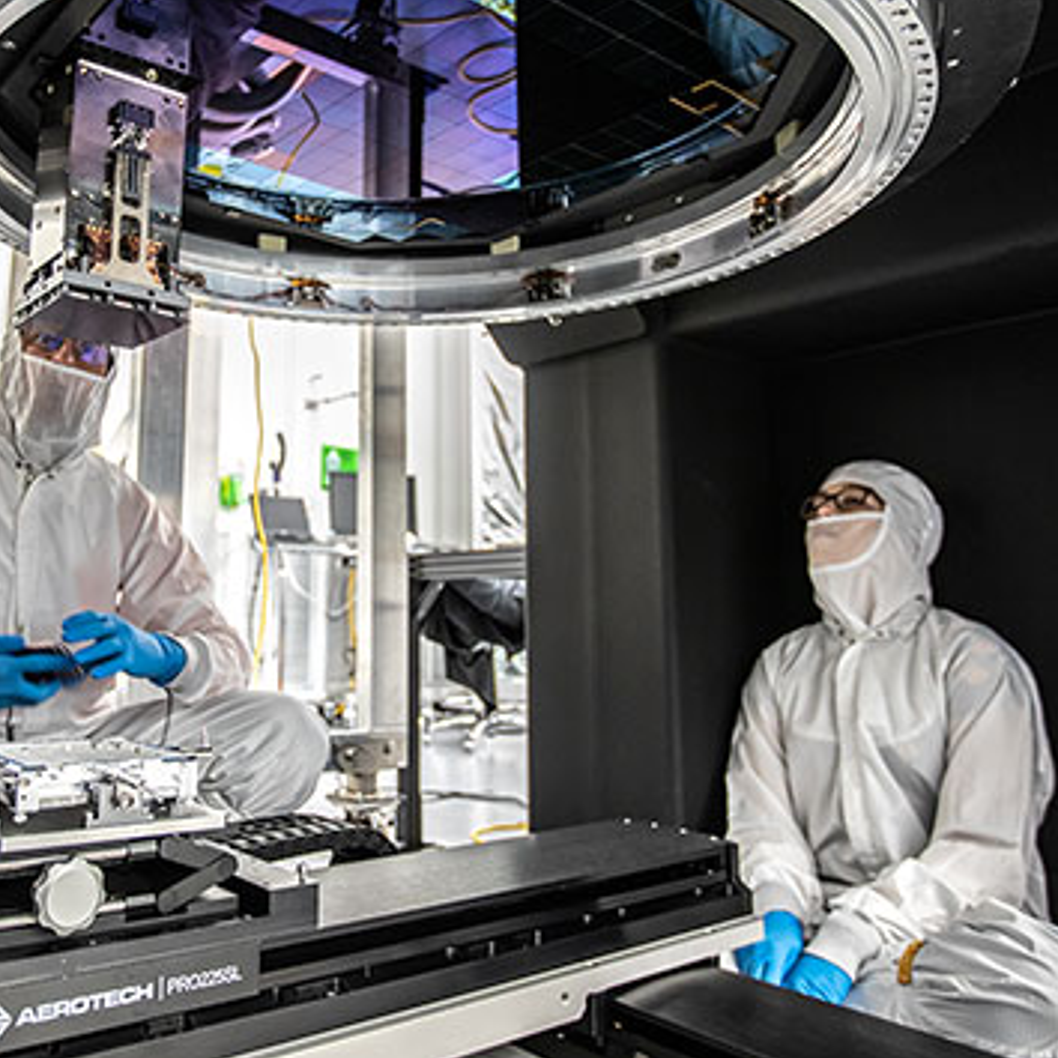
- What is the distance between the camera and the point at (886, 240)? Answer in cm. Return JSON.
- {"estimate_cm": 192}
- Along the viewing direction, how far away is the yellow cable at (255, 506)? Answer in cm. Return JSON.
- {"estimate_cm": 291}
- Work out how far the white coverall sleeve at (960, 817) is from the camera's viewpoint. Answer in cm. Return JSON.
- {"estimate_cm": 186}
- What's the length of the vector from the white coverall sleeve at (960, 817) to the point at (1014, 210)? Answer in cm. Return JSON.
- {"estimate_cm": 79}
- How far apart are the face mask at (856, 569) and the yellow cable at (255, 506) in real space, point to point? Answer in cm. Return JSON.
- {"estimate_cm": 129}
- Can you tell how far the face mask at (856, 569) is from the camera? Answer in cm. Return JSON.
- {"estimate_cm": 203}
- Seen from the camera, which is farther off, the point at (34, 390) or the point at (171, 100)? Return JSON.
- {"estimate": "point at (34, 390)"}
